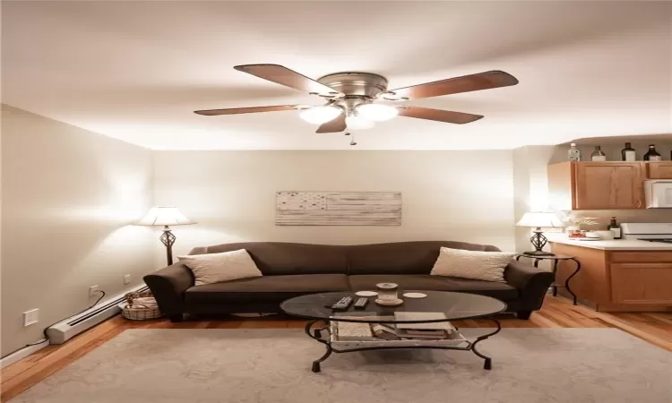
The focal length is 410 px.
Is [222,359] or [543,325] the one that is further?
[543,325]

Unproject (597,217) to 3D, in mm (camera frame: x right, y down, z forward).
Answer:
(3231, 194, 5129)

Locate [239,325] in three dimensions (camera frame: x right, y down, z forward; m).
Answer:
(-0.92, 1.18, 3.95)

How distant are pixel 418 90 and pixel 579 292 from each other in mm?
3748

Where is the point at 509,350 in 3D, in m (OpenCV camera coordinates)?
(1.34, 1.16, 3.21)

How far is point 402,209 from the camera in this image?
534cm

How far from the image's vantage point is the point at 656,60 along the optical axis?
2.23m

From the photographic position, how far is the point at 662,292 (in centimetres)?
418

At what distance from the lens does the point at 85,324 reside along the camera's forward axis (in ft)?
12.3

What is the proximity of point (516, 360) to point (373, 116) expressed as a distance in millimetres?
2059

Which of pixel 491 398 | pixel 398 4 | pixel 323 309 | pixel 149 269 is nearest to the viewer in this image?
pixel 398 4

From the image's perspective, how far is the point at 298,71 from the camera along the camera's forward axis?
2.36 m

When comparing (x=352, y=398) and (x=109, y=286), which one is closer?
(x=352, y=398)

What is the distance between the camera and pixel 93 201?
13.3ft

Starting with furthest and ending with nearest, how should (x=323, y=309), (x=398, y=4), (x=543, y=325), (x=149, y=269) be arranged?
(x=149, y=269)
(x=543, y=325)
(x=323, y=309)
(x=398, y=4)

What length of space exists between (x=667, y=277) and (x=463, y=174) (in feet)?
7.67

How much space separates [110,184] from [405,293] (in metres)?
3.23

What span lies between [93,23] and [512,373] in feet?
10.2

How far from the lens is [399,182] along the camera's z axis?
5.35m

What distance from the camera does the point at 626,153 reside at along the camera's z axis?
4.90 meters

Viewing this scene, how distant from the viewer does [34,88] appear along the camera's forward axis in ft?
8.60

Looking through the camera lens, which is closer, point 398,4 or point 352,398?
point 398,4

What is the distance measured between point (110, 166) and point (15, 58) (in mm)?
2382
